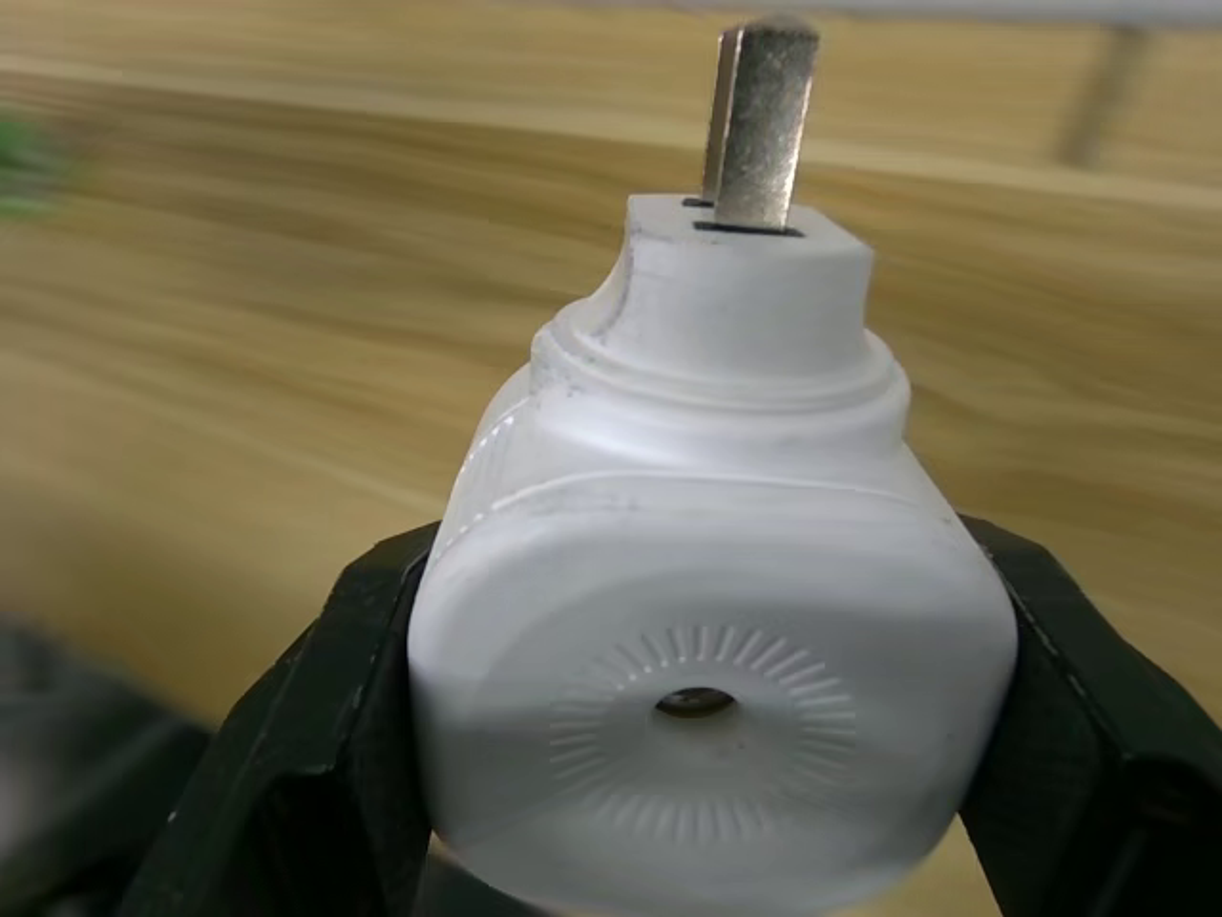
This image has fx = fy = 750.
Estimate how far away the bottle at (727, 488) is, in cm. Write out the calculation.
Physical size: about 4.7 cm
Edge pixels: (416, 596), (904, 428)
Size in pixels = sqrt((904 - 416)^2 + (596 - 428)^2) = 516 px
Distance = focal length * physical size / size in pixels = 750 * 4.7 / 516 = 6.8 cm
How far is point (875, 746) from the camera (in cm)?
6.9
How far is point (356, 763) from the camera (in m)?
0.06
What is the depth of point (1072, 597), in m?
0.07
